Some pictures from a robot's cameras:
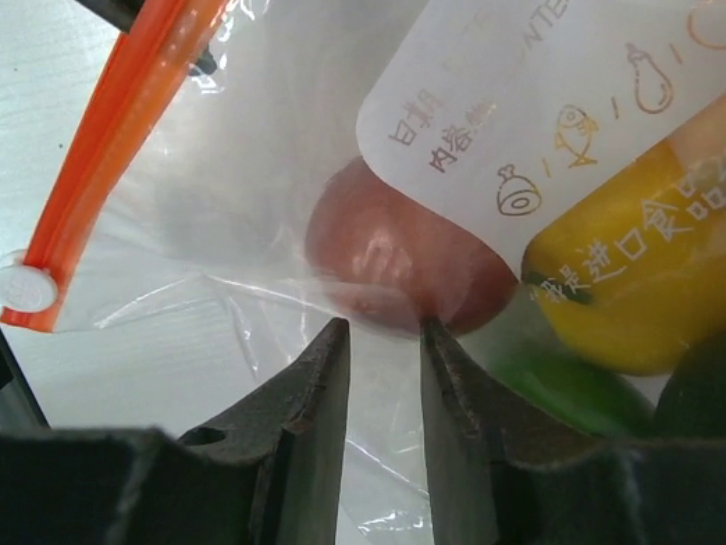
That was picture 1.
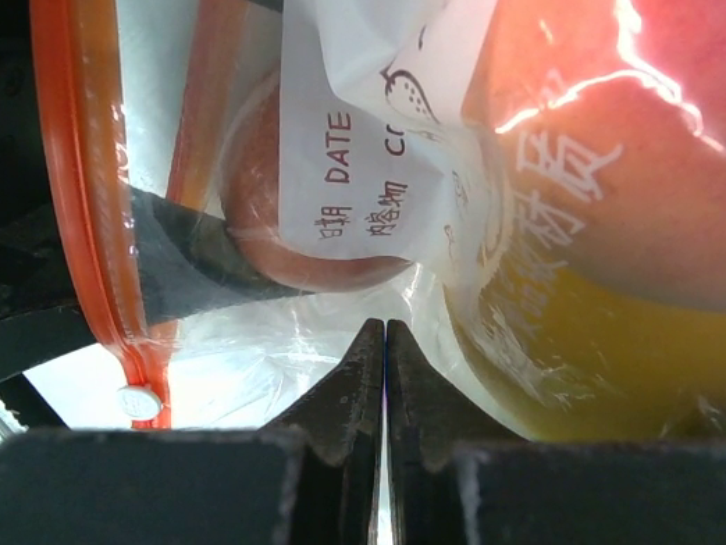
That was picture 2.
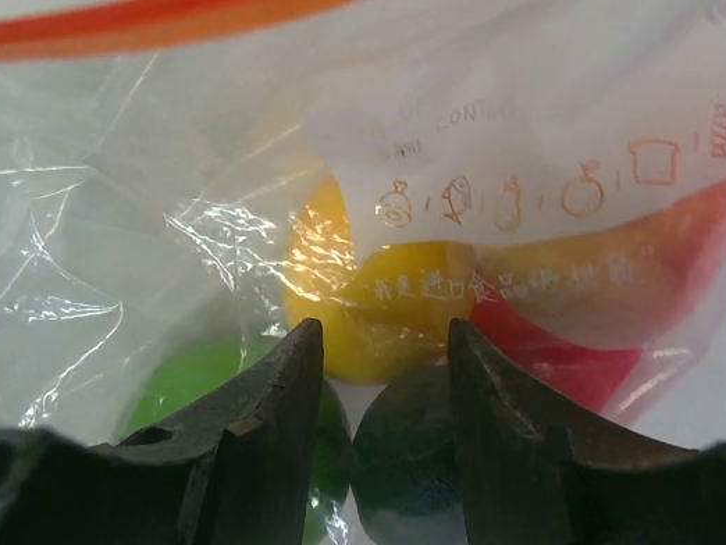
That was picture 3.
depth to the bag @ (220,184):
19.2 cm.
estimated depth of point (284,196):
19.2 cm.
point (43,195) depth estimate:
18.1 cm.
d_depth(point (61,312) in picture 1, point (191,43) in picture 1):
12.0 cm.
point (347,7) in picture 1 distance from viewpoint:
17.4 cm.
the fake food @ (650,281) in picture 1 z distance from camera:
12.2 cm.
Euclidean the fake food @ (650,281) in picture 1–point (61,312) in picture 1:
21.1 cm.
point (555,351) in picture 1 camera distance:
16.9 cm.
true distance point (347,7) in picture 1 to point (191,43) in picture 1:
8.9 cm.
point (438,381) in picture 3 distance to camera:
15.2 cm.
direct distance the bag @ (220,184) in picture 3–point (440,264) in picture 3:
9.1 cm.
